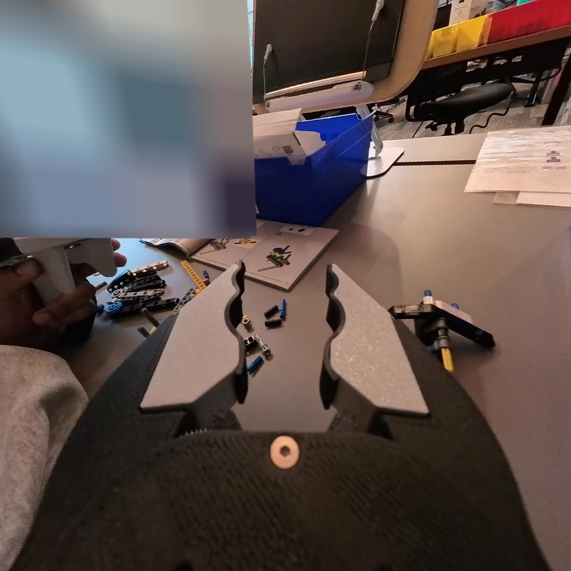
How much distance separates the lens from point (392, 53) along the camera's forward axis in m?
0.324

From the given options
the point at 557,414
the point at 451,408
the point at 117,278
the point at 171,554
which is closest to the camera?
the point at 171,554

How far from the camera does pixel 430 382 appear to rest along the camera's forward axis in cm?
6.8

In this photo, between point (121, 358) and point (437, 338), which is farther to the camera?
point (121, 358)

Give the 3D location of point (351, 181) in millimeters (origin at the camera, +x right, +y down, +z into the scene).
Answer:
(110, -174, 400)

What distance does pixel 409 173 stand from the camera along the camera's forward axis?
1.405 ft

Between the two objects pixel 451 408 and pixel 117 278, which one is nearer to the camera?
pixel 451 408

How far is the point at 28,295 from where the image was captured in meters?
0.228

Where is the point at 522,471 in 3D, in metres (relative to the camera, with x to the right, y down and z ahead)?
(0.123, 0.096, 0.125)

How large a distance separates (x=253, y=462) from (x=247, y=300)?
0.229 meters

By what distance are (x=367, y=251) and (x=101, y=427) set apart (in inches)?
11.18

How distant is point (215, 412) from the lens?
0.067 meters

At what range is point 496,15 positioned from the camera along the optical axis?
3.544ft

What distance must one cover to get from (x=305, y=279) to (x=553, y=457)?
21.7 centimetres

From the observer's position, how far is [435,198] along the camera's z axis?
346 mm

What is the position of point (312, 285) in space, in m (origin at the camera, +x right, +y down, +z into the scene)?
(0.030, -0.001, 0.268)

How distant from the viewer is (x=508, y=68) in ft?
3.910

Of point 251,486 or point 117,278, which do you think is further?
point 117,278

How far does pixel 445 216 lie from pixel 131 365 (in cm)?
36.3

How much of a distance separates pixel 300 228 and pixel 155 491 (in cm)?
34.3

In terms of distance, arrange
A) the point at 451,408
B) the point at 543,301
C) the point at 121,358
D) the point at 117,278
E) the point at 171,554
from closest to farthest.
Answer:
the point at 171,554, the point at 451,408, the point at 543,301, the point at 121,358, the point at 117,278

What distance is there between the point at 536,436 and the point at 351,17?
51.8 centimetres

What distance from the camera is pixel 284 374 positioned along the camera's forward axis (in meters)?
0.195
